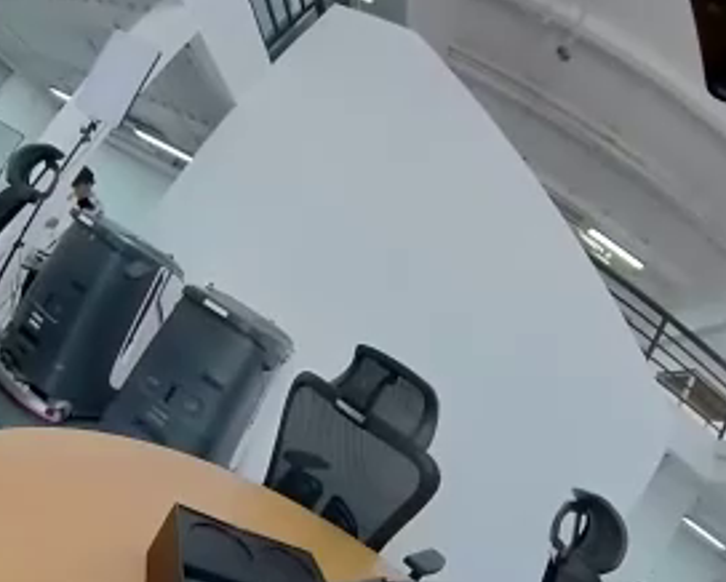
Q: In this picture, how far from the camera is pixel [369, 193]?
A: Approx. 278 centimeters.
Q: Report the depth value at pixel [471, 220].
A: Approx. 265 centimeters.
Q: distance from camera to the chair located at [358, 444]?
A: Approx. 95 centimeters.
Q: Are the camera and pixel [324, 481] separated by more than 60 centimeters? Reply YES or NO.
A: YES.
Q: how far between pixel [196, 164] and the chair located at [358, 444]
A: Approx. 283 centimeters.
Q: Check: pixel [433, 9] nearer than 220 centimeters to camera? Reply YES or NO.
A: NO.
